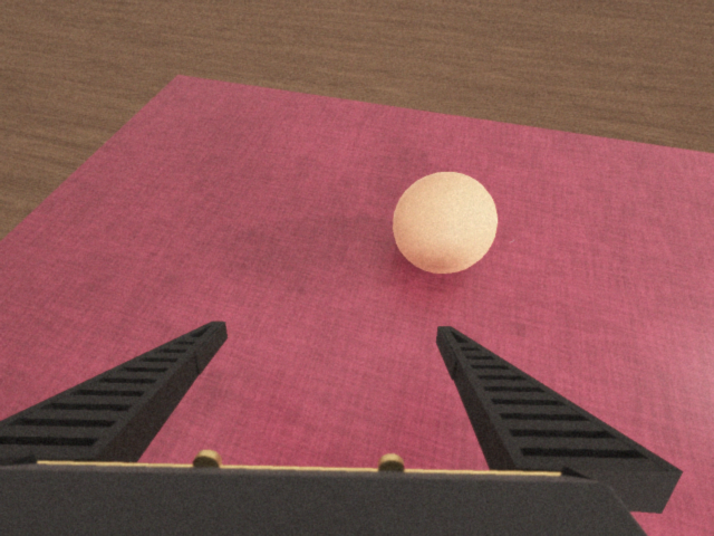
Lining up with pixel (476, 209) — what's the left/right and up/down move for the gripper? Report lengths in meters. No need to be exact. 0.07 m right and 0.04 m up
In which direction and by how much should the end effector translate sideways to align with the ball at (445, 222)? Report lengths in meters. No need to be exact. 0.05 m right
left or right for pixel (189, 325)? left
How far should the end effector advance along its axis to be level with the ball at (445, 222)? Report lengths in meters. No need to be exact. 0.04 m
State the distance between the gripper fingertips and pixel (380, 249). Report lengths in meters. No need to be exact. 0.09 m
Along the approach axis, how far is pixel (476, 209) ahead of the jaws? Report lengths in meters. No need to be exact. 0.04 m
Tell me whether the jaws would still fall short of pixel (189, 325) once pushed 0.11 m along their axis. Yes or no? no
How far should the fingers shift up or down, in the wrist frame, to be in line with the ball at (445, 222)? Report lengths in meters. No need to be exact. 0.04 m up
